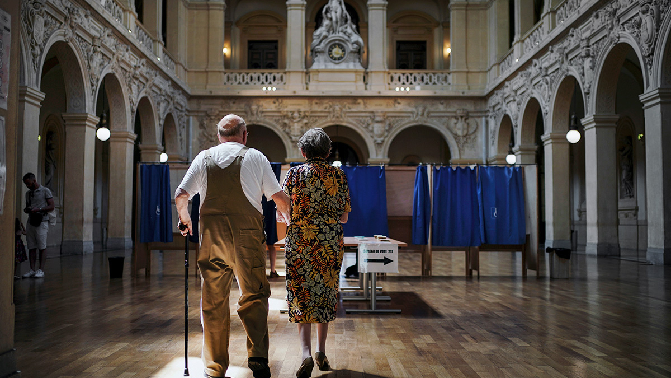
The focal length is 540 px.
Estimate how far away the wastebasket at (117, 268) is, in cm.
846.1
